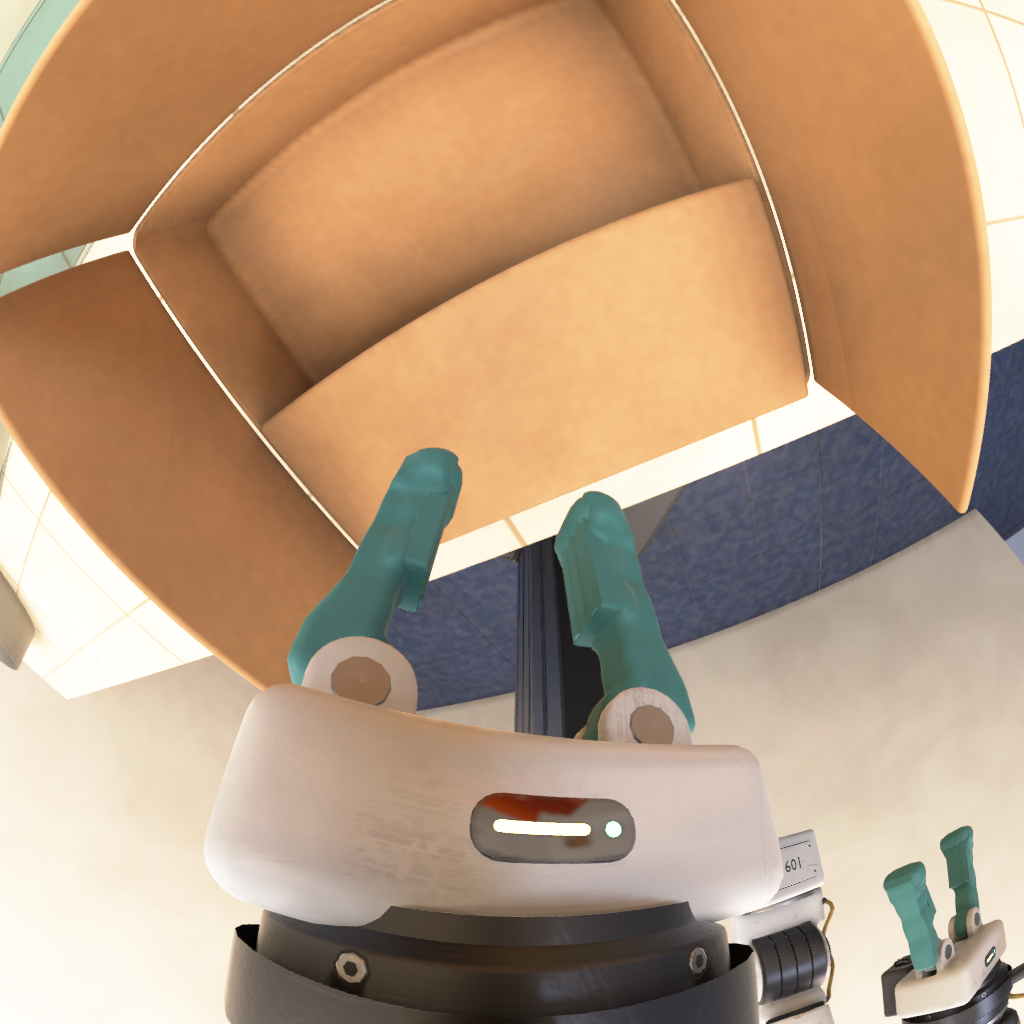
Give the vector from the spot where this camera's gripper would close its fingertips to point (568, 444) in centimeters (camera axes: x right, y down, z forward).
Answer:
(2.2, -2.4, 4.2)

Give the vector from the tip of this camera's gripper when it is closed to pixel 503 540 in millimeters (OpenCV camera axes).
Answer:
(-5, 20, 158)

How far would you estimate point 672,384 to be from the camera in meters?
0.15

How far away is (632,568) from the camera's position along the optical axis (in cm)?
10.6

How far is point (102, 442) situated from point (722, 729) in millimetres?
1811

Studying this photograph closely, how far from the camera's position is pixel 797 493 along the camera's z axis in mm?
1267

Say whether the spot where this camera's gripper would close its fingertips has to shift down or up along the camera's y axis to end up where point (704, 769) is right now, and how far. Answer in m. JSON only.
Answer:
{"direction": "down", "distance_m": 0.037}

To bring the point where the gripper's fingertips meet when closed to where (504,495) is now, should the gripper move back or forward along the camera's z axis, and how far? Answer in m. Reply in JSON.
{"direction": "forward", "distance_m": 0.057}

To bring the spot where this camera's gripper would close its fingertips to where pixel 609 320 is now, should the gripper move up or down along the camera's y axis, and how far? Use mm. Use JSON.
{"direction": "up", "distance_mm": 62}

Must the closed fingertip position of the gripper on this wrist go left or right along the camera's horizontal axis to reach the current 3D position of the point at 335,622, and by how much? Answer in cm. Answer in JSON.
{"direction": "left", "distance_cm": 3.0}

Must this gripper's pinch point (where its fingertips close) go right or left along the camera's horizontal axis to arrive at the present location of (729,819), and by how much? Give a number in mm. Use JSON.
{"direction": "right", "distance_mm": 28}

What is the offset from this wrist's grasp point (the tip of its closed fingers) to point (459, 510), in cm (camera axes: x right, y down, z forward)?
(-2.2, 0.1, 6.3)

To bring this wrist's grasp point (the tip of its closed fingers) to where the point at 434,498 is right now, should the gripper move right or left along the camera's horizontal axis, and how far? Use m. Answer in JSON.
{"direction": "left", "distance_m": 0.018}

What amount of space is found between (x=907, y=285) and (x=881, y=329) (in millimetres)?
22

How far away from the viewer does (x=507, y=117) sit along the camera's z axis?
13.3cm

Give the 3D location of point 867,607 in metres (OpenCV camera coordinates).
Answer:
(1.477, 0.397, 1.376)

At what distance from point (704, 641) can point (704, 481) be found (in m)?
0.84

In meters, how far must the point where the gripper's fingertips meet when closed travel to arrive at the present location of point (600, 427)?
0.06

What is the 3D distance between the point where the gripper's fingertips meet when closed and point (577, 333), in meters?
0.06

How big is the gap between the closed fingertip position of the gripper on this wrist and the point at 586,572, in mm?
32
